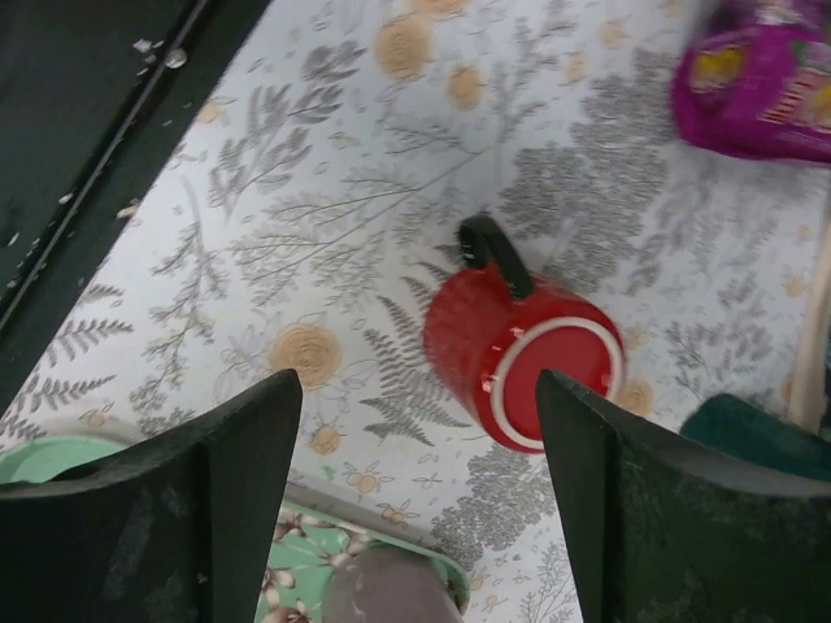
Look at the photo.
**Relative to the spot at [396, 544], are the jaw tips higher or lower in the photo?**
Higher

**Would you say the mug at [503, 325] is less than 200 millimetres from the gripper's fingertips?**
Yes

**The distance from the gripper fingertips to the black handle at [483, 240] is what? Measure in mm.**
130 millimetres

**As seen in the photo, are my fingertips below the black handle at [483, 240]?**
Yes

